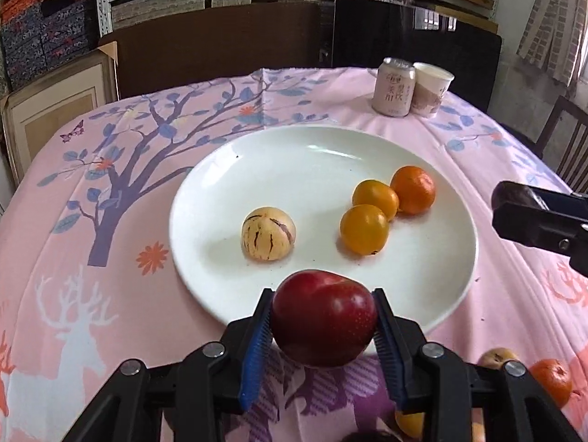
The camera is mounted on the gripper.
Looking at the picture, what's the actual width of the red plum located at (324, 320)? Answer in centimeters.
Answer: 4.0 cm
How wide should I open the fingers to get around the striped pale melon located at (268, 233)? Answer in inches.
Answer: 1.6 in
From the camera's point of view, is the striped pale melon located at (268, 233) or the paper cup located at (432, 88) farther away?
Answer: The paper cup
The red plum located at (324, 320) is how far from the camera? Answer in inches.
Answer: 3.8 in
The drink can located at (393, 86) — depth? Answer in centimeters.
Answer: 39.9 cm
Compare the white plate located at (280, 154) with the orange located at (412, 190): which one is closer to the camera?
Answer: The orange
